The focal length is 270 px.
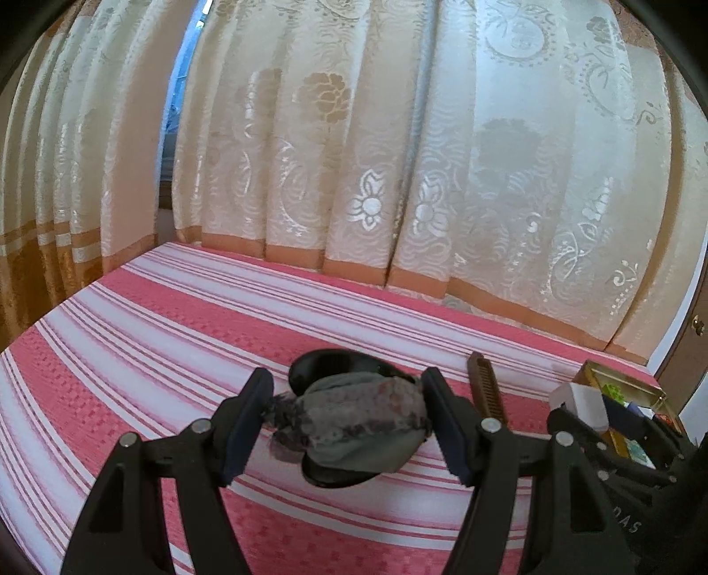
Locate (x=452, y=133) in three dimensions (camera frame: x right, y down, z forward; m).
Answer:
(0.127, -0.201, 0.259)

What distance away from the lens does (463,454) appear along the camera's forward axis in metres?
0.064

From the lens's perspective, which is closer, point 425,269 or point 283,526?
point 283,526

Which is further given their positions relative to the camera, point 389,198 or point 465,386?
point 389,198

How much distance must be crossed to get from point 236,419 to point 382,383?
0.157ft

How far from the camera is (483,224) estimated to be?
34.6 centimetres

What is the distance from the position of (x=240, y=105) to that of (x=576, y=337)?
0.694 meters

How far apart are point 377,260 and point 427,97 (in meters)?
0.236

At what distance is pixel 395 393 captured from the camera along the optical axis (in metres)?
0.082

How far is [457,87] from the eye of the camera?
229 mm

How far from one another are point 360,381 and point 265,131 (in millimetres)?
364

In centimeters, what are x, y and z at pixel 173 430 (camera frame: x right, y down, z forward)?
(-12.0, 8.9, 14.4)

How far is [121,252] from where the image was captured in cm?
30.5

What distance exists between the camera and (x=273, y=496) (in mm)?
127

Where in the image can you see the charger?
[580,403]

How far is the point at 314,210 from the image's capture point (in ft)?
1.201

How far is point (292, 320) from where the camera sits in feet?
0.950

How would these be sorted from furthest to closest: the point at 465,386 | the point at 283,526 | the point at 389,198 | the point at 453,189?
1. the point at 389,198
2. the point at 453,189
3. the point at 465,386
4. the point at 283,526
